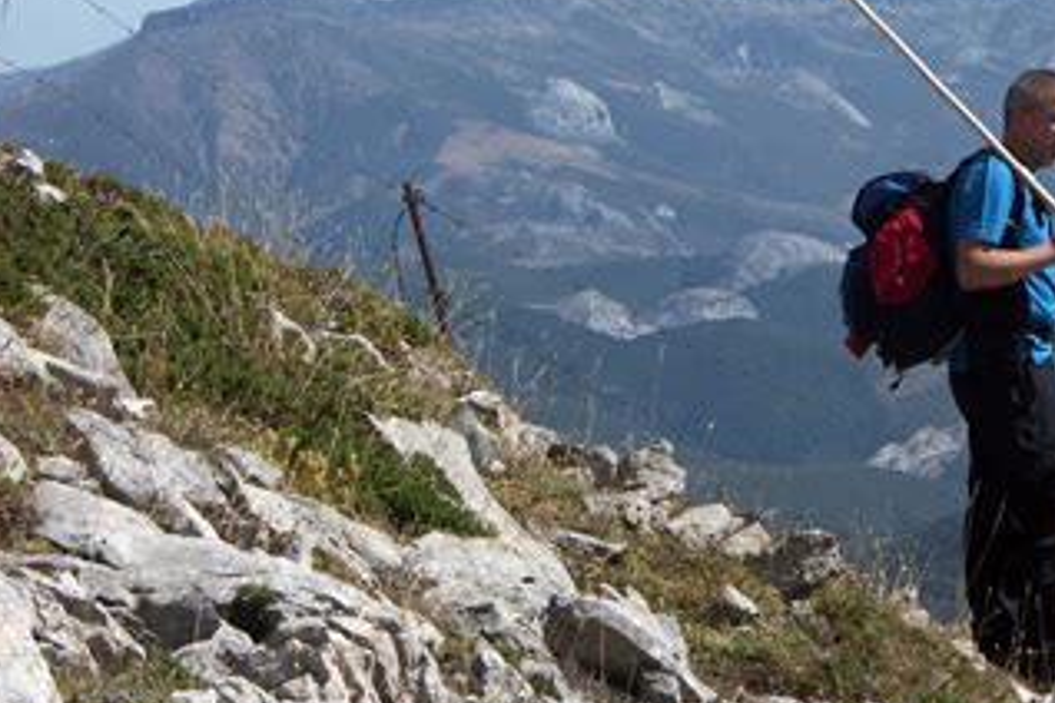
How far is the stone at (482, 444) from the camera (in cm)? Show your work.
Edge pixels: (460, 403), (502, 474)
Physical span ≈ 41.4 cm
Span in the image = sqrt((502 - 460)^2 + (474 - 403)^2) = 82 px
Focal length ≈ 4260 px
Depth = focal length * physical span / span in the image = 4260 * 41.4 / 82 = 2150.8 cm
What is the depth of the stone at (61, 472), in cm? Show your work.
Edge pixels: (34, 468), (95, 482)
Physical span ≈ 21.2 cm
Span in the image = sqrt((95 - 34)^2 + (482 - 468)^2) = 63 px
Depth = focal length * physical span / span in the image = 4260 * 21.2 / 63 = 1433.5 cm
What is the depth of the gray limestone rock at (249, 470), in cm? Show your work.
Edge pixels: (213, 451), (283, 476)
Physical span ≈ 28.6 cm
Span in the image = sqrt((283 - 213)^2 + (476 - 451)^2) = 74 px
Depth = focal length * physical span / span in the image = 4260 * 28.6 / 74 = 1646.4 cm
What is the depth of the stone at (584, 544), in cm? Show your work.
Edge pixels: (550, 536), (627, 555)
Physical span ≈ 36.0 cm
Span in the image = sqrt((627 - 550)^2 + (555 - 536)^2) = 79 px
Depth = focal length * physical span / span in the image = 4260 * 36.0 / 79 = 1941.3 cm
